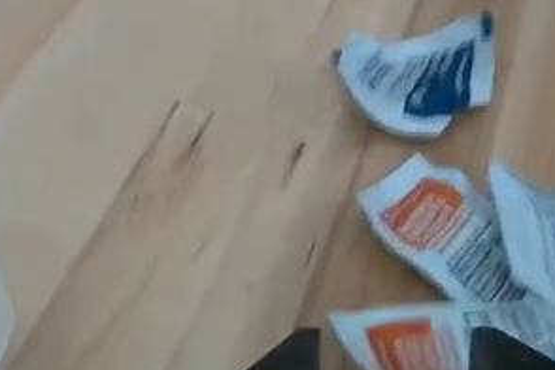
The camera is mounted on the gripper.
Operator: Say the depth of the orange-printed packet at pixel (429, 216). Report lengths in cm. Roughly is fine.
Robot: 15 centimeters
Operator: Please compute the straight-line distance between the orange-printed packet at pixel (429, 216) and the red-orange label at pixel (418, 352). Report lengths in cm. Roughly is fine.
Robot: 4 centimeters
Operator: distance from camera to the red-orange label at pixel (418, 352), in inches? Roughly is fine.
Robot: 5 inches
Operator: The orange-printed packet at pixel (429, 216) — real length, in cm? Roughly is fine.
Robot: 4 centimeters
